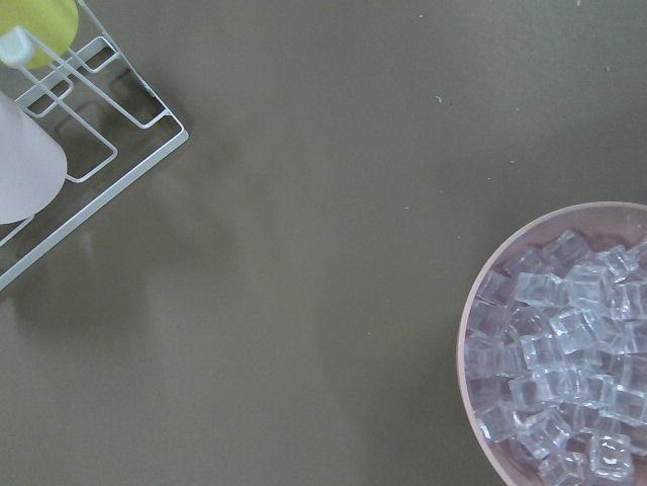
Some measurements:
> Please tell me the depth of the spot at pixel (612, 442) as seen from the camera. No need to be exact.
31cm
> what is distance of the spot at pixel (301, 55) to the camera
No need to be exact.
44cm
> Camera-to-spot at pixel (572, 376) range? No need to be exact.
32cm
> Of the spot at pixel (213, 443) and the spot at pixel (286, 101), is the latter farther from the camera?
Yep
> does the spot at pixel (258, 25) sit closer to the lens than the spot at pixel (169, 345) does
Nope
